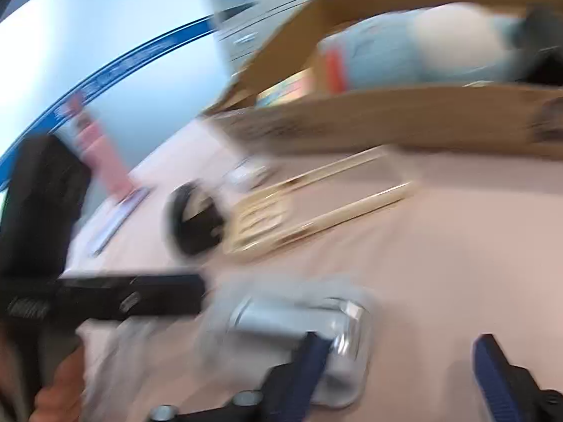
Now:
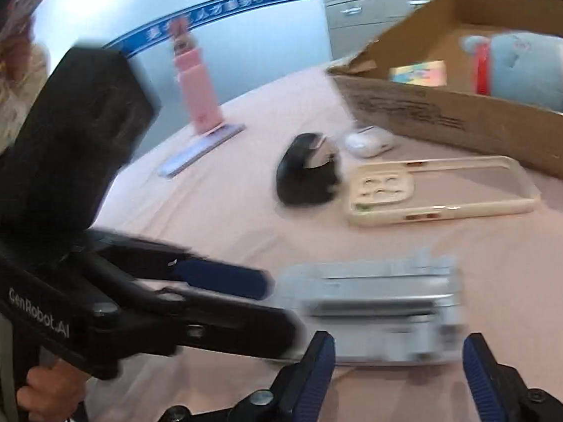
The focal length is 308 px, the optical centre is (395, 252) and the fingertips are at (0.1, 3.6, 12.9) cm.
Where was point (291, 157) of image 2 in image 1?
[173, 214]
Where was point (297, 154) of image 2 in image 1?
[177, 209]
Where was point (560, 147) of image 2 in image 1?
[428, 120]
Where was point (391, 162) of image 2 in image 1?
[269, 187]
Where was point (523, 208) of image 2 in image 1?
[398, 196]
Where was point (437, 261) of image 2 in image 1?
[318, 277]
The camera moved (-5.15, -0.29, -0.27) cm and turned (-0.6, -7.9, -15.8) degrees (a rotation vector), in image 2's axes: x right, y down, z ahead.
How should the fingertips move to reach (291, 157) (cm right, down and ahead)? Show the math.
Same point in image 1: (173, 214)
Lens distortion: too large to triangulate
Depth by eye: about 21.9 cm
Right of the camera: about -8.0 cm
Down from the camera: about -7.3 cm
From the fingertips = (right, down, depth) - fingertips = (-8.0, -7.3, 21.9) - (0.1, 3.6, 12.9) = (-8.1, -10.9, 9.0) cm
Would closing now pinch that exact spot? no
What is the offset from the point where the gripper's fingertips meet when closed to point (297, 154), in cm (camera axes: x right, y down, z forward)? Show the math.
Same point in image 1: (177, 209)
Lens distortion: too large to triangulate
Depth by eye: about 21.8 cm
Right of the camera: about -7.4 cm
Down from the camera: about -7.5 cm
From the fingertips = (right, down, depth) - fingertips = (-7.4, -7.5, 21.8) - (0.1, 3.6, 12.9) = (-7.5, -11.1, 8.9) cm
Would closing now pinch that exact spot? no
